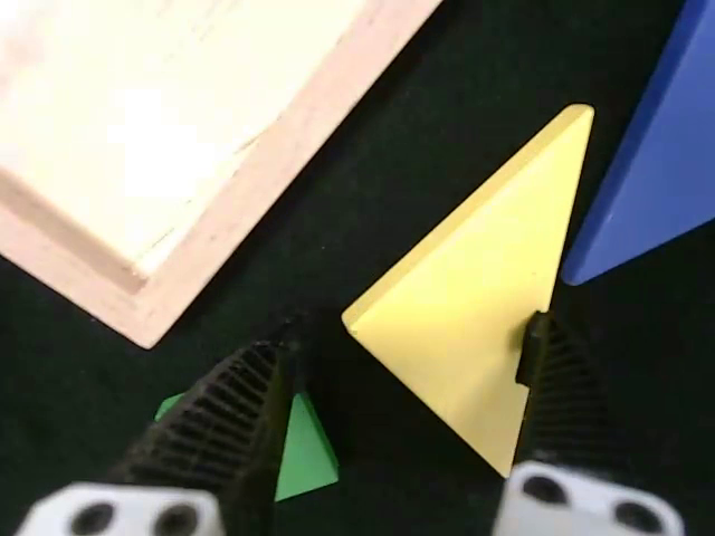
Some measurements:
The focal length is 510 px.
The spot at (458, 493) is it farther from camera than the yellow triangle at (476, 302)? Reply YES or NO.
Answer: YES
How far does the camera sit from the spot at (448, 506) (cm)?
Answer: 14.6 centimeters
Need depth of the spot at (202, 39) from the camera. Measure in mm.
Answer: 102 millimeters
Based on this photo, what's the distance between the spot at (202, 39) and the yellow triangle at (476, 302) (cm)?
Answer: 8.3 centimeters
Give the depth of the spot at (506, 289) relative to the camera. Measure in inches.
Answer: 4.8 inches
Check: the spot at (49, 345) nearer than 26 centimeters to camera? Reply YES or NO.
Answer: YES
